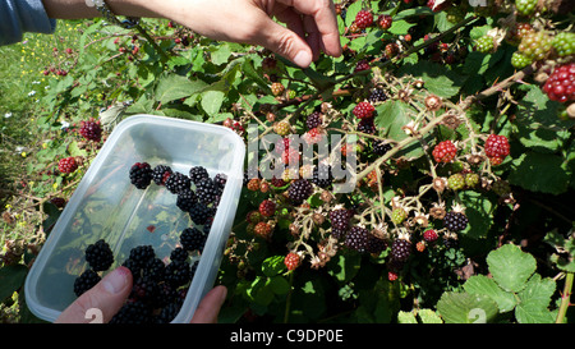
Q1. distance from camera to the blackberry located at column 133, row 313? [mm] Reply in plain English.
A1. 294mm or so.

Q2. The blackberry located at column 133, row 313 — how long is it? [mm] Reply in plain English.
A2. Roughly 28mm at its longest.

